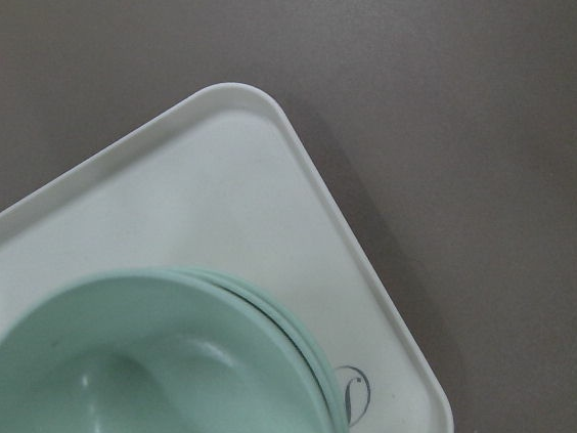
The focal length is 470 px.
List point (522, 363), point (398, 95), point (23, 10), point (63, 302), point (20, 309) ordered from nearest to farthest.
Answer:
1. point (63, 302)
2. point (522, 363)
3. point (398, 95)
4. point (20, 309)
5. point (23, 10)

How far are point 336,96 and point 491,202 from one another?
0.095m

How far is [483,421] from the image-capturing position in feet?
0.726

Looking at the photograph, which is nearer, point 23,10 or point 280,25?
point 280,25

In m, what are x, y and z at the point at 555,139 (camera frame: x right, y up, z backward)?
(0.130, 0.037, -0.228)

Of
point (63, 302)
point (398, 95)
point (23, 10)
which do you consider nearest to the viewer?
point (63, 302)

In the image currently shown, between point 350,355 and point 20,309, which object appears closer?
point 350,355

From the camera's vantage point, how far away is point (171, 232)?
257mm

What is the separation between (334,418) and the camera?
0.195 meters

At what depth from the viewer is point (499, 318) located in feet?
0.737

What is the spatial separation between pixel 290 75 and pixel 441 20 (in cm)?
8.3

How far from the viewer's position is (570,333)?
21.9 centimetres

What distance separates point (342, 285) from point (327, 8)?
0.486ft

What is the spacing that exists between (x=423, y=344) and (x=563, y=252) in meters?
0.079

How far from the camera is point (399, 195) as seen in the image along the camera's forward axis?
0.785 feet

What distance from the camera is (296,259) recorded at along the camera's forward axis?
24.3cm

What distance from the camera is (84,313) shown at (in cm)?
20.1

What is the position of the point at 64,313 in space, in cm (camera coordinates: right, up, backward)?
(-9.3, -4.1, -19.8)

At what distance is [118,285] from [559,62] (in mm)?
232

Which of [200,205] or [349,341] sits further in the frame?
[200,205]

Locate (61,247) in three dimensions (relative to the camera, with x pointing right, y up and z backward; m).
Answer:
(-0.128, -0.017, -0.268)

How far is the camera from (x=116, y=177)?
10.49 inches

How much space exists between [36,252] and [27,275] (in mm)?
14
